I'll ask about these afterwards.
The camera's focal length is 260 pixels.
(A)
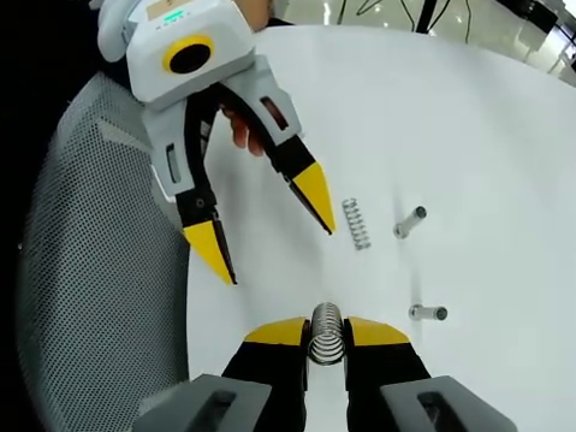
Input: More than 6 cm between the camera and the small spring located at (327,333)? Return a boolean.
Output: true
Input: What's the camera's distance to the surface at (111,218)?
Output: Its depth is about 20.8 cm.
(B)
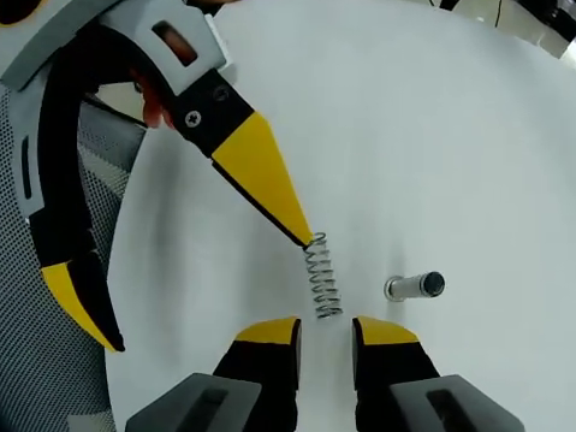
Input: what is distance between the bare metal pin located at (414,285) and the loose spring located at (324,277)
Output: Straight line: 6.2 cm.
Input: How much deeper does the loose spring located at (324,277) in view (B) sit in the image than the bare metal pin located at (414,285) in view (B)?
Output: I'd say 5.1 cm.
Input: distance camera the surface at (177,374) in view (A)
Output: 24.1 cm, roughly.
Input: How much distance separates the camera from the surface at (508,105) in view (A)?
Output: That's 29.2 cm.
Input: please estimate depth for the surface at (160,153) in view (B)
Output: I'd estimate 20.3 cm.
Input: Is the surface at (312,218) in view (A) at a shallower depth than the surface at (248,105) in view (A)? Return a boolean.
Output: false
